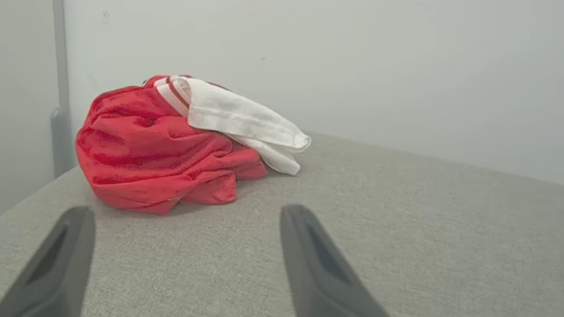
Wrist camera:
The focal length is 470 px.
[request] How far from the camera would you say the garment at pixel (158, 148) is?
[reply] 35.5 centimetres
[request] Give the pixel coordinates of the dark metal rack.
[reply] not found
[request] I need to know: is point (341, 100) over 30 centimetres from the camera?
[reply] yes
